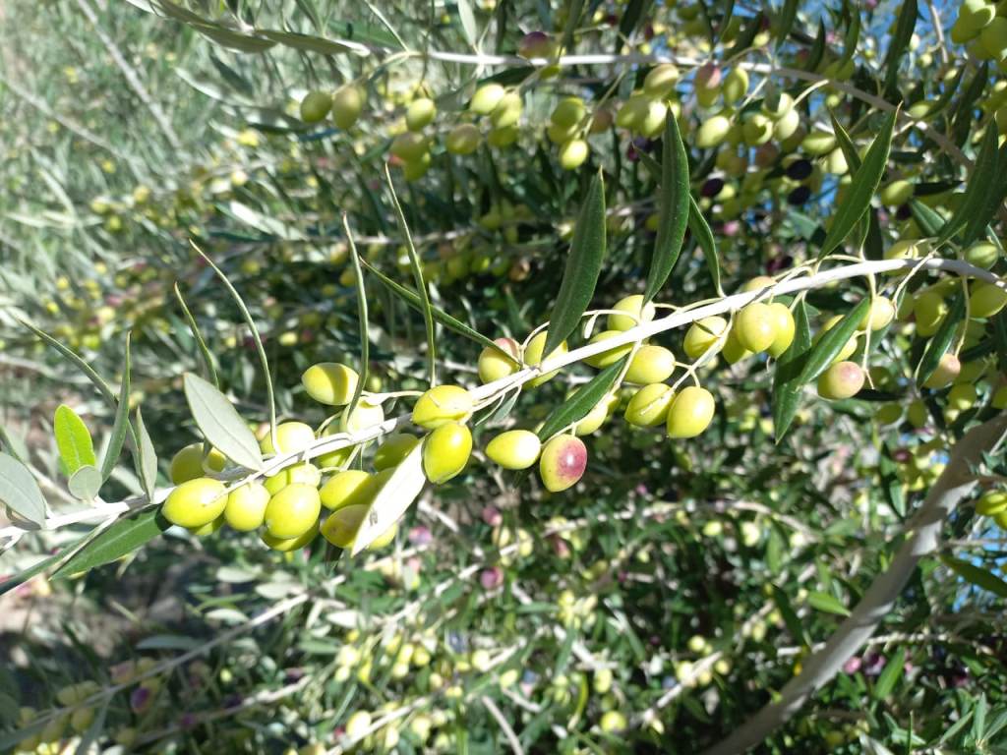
Longest dimension, the green leaf at (x=669, y=208) vs the unripe olive at (x=196, y=502): which is greater? Answer: The green leaf.
What's the unripe olive at (x=196, y=502)'s width? Answer: 1.2 cm.
How far into the scene is the unripe olive at (x=196, y=502), counting from the camera? Answer: 23.0 cm.
